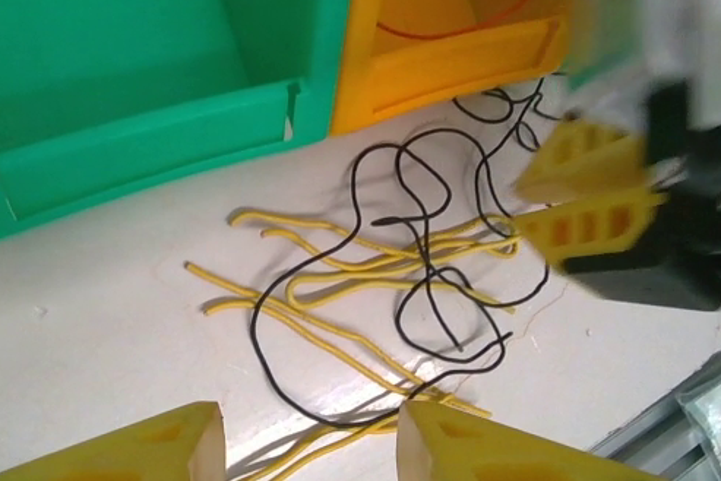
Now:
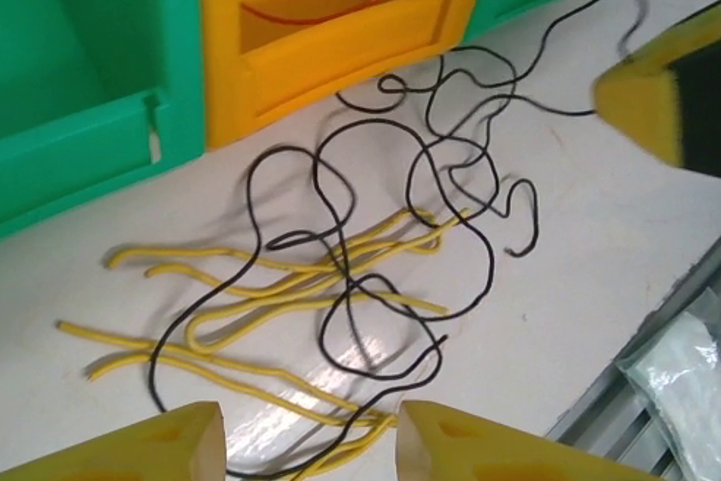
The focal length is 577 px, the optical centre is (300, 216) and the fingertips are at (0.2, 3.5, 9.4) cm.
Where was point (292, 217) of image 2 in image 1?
[389, 205]
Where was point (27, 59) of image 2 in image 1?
[189, 43]
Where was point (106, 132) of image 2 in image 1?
[255, 109]
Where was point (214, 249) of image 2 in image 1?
[320, 222]
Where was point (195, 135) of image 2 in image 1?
[321, 121]
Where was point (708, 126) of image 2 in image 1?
out of view
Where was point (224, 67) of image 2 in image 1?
[355, 68]
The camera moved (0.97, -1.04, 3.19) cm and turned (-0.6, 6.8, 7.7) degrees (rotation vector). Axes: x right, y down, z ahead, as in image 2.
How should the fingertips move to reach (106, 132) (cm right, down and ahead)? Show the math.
Same point in image 1: (255, 109)
Lens distortion: small
Without the rotation = (255, 109) rotated by (0.6, -6.8, -7.7) degrees = (170, 113)
Shift in x = 170 - 106 = 64 px
Pixels from centre = 170 - 300 = -130 px
Depth = (focal length · move right - pixels from centre · move ahead) / shift = (577 · 0.97 - (-130) · 3.19) / 64 = (559.69 - (-414.7)) / 64 = 974.39 / 64 = 15.2 cm
Right of the camera = (x - centre x) · depth / focal length = (106 - 300) · 15.2 / 577 = -5.1 cm
Down from the camera = (y - centre y) · depth / focal length = (132 - 216) · 15.2 / 577 = -2.2 cm
Offset = (right, down, depth) - fingertips = (-5.1, -2.2, 15.2) - (0.2, 3.5, 9.4) = (-5.3, -5.7, 5.8) cm
Is that point where the fingertips would close? no
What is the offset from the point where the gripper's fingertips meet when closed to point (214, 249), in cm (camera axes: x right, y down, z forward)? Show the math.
Same point in image 1: (320, 222)
Lens distortion: small
Without the rotation = (320, 222) rotated by (0.6, -6.8, -7.7) degrees = (252, 218)
Shift in x = 252 - 214 = 38 px
Pixels from centre = 252 - 300 = -48 px
Depth = (focal length · move right - pixels from centre · move ahead) / shift = (577 · 0.97 - (-48) · 3.19) / 38 = (559.69 - (-153.12)) / 38 = 712.81 / 38 = 18.8 cm
Right of the camera = (x - centre x) · depth / focal length = (214 - 300) · 18.8 / 577 = -2.8 cm
Down from the camera = (y - centre y) · depth / focal length = (249 - 216) · 18.8 / 577 = 1.1 cm
Offset = (right, down, depth) - fingertips = (-2.8, 1.1, 18.8) - (0.2, 3.5, 9.4) = (-3.0, -2.4, 9.4) cm
Is that point where the fingertips would close? no
